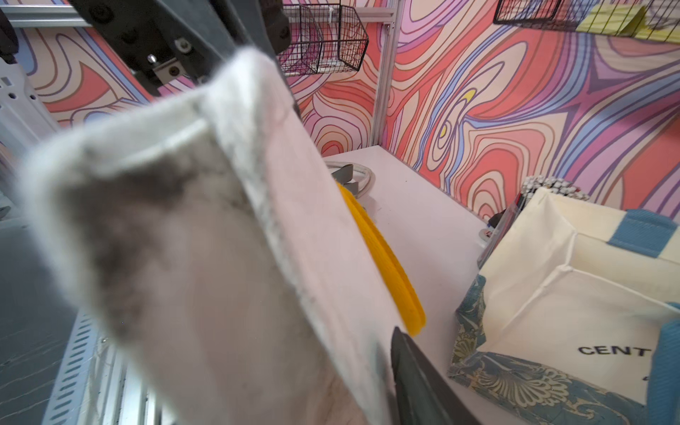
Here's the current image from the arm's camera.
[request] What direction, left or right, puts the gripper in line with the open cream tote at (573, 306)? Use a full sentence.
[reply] The side of the gripper that the open cream tote at (573, 306) is on is the right.
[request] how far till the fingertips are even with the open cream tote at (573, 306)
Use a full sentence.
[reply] The fingertips would come level with the open cream tote at (573, 306) after a forward move of 8.8 centimetres.
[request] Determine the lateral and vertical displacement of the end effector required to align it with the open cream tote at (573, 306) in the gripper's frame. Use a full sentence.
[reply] Aligning the claw with the open cream tote at (573, 306) in the gripper frame takes 20.9 centimetres right and 7.0 centimetres down.
